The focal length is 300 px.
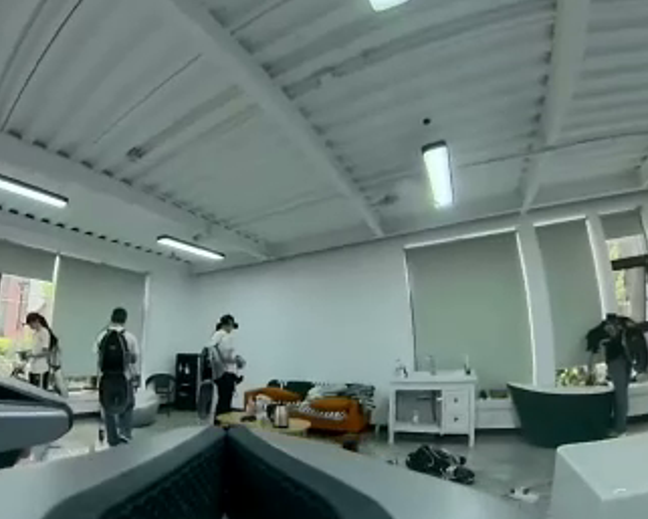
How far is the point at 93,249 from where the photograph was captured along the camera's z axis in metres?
3.994

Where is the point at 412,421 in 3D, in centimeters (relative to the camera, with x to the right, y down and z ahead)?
(120.7, 199.3, 368.8)

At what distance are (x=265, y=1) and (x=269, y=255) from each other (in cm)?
404.0

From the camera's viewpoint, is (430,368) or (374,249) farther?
(374,249)

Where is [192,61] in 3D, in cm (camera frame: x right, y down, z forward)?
(-74.8, -127.9, 163.2)

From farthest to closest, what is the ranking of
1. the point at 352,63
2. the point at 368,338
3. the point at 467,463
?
the point at 368,338 → the point at 467,463 → the point at 352,63

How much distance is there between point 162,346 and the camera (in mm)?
4994

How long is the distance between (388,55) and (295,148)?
3.789 feet

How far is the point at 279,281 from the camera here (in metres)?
5.209

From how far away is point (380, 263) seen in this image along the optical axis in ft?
15.593

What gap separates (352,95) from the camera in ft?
7.179

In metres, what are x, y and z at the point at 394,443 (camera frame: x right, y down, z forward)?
(0.957, 2.179, 3.459)

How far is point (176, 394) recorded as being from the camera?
493.0 cm

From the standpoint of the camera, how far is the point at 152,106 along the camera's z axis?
188.8cm

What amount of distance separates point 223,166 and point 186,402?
442.3cm

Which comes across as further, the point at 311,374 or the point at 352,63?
the point at 311,374

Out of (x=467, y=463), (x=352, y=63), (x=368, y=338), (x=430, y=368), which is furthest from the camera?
(x=368, y=338)

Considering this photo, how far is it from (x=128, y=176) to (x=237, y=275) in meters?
3.113

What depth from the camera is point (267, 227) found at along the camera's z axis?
4412 mm

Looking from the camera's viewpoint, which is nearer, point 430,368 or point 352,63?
point 352,63

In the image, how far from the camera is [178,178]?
9.438ft

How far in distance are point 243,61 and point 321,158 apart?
1.104 meters

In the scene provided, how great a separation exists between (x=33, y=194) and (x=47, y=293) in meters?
2.316
